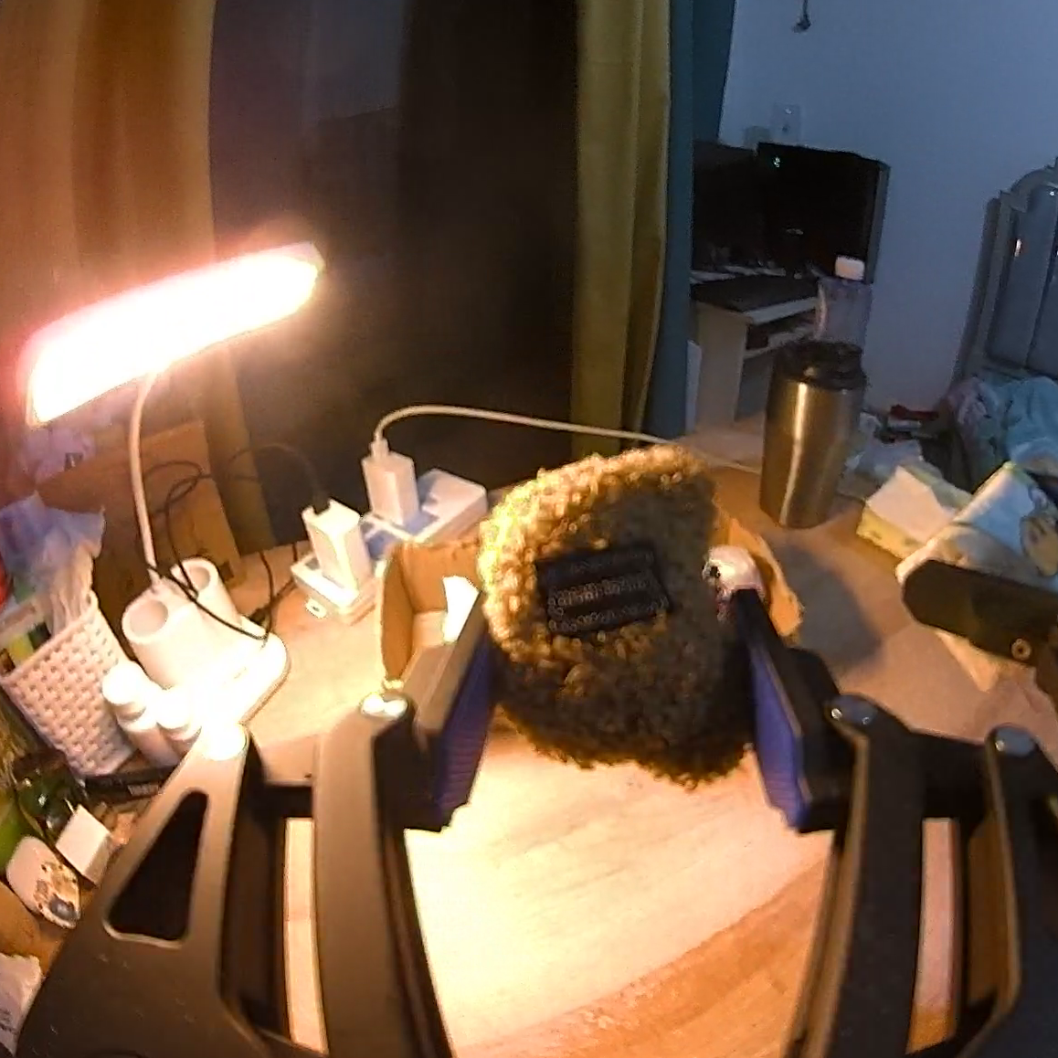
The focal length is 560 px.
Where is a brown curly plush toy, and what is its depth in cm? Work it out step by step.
Position in the image: (614, 602)
Edges: (499, 646), (716, 606)
Span in the image = sqrt((716 - 499)**2 + (646 - 606)**2) = 221 px
Actual span ~ 4.3 cm
Distance = focal length * actual span / span in the image = 560 * 4.3 / 221 = 10.9 cm
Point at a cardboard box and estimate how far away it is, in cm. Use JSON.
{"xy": [416, 602], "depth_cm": 39.9}
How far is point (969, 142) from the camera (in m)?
1.467
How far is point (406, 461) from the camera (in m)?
0.456
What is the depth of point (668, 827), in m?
0.273
